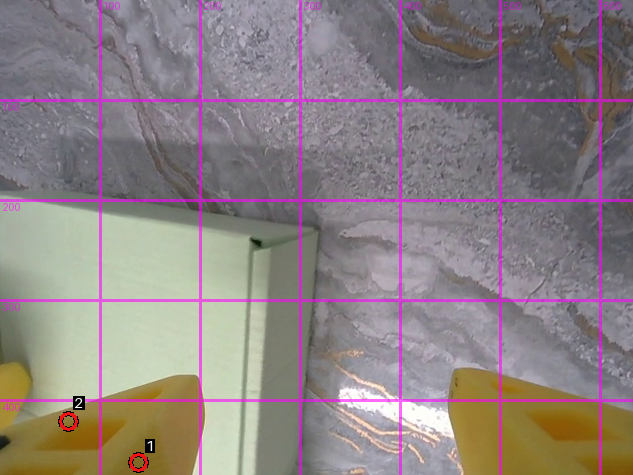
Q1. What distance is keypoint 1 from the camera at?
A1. 0.06 m

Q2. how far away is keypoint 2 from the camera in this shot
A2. 0.07 m

